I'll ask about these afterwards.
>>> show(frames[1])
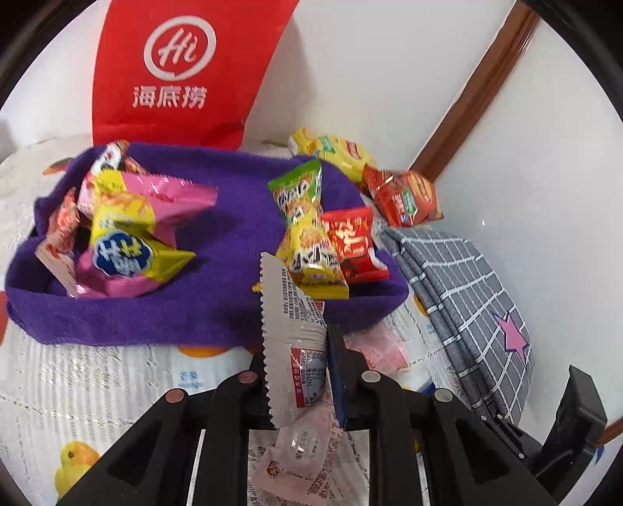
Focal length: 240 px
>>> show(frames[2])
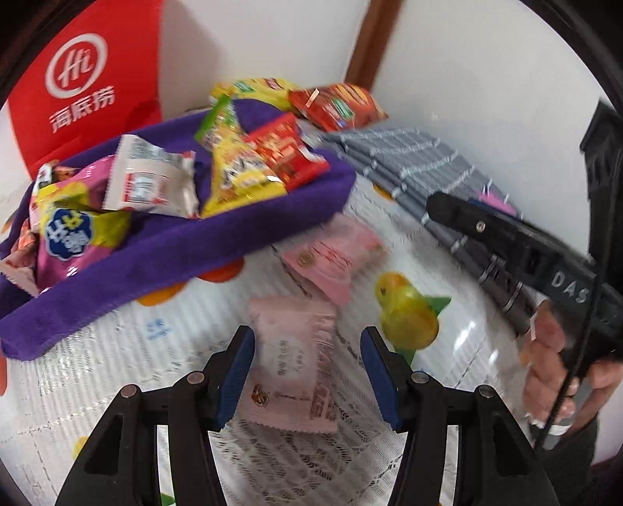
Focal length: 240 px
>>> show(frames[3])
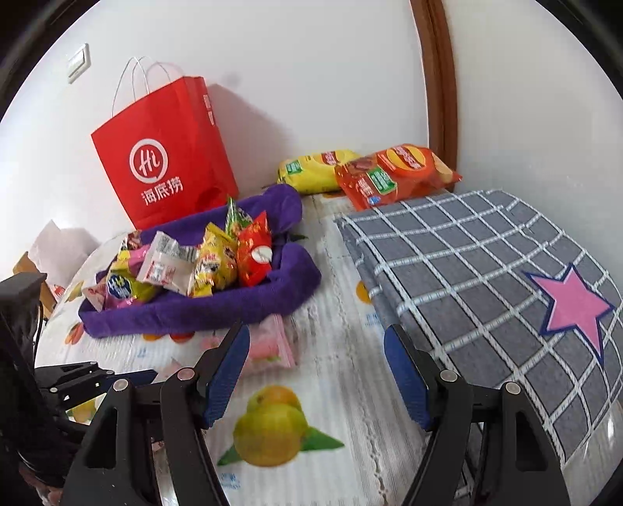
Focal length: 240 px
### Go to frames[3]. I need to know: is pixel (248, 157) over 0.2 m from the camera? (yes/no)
Yes

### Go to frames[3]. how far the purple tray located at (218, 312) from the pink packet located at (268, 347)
0.063 m

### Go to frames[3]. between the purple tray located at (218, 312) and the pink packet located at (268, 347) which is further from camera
The purple tray

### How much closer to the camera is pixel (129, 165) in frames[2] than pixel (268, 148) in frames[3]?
0.332 m

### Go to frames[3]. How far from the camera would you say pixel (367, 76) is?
0.377 m

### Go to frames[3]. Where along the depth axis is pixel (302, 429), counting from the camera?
0.133 m

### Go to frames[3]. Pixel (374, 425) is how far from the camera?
0.127 m

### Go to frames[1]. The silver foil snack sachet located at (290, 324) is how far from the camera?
0.085 m

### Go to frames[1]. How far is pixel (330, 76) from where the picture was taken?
0.323 m

